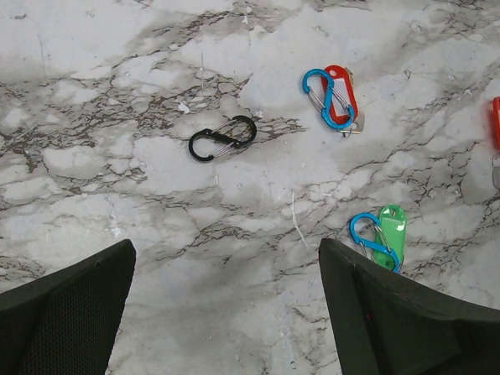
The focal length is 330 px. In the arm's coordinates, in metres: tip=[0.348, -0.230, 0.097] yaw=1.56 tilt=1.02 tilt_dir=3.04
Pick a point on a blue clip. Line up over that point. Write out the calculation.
Blue clip: at (325, 108)
Spot straight below the gripper: (213, 248)
Offset right in the picture ≈ 0.082 m
Offset up in the picture ≈ 0.104 m
Picture right, in the arm's axes = (cos(yaw), sin(yaw)) = (cos(1.56), sin(1.56)) = (0.011, 1.000)
Picture up, in the arm's axes = (-sin(yaw), cos(yaw)) = (-1.000, 0.011)
Move = offset right × picture right + offset up × picture up = 0.082 × (0.011, 1.000) + 0.104 × (-1.000, 0.011) = (-0.103, 0.083) m
Goal = tip + move = (0.348, -0.230) + (-0.103, 0.083) = (0.245, -0.147) m
Distance to move = √((-0.103)² + 0.083²) = 0.132 m
Lined up to begin with (within 0.02 m)? 0.132 ≥ 0.02, so no
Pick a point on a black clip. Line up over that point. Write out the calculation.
Black clip: at (207, 133)
Spot straight below the gripper: (213, 248)
Offset right in the picture ≈ -0.006 m
Offset up in the picture ≈ 0.080 m
Picture right, in the arm's axes = (cos(yaw), sin(yaw)) = (cos(1.56), sin(1.56)) = (0.011, 1.000)
Picture up, in the arm's axes = (-sin(yaw), cos(yaw)) = (-1.000, 0.011)
Move = offset right × picture right + offset up × picture up = -0.006 × (0.011, 1.000) + 0.080 × (-1.000, 0.011) = (-0.080, -0.005) m
Goal = tip + move = (0.348, -0.230) + (-0.080, -0.005) = (0.268, -0.235) m
Distance to move = √((-0.080)² + (-0.005)²) = 0.080 m
Lined up to begin with (within 0.02 m)? 0.080 ≥ 0.02, so no
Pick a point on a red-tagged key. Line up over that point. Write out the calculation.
Red-tagged key: at (339, 75)
Spot straight below the gripper: (213, 248)
Offset right in the picture ≈ 0.097 m
Offset up in the picture ≈ 0.134 m
Picture right, in the arm's axes = (cos(yaw), sin(yaw)) = (cos(1.56), sin(1.56)) = (0.011, 1.000)
Picture up, in the arm's axes = (-sin(yaw), cos(yaw)) = (-1.000, 0.011)
Move = offset right × picture right + offset up × picture up = 0.097 × (0.011, 1.000) + 0.134 × (-1.000, 0.011) = (-0.133, 0.098) m
Goal = tip + move = (0.348, -0.230) + (-0.133, 0.098) = (0.215, -0.132) m
Distance to move = √((-0.133)² + 0.098²) = 0.165 m
Lined up to begin with (within 0.02 m)? 0.165 ≥ 0.02, so no
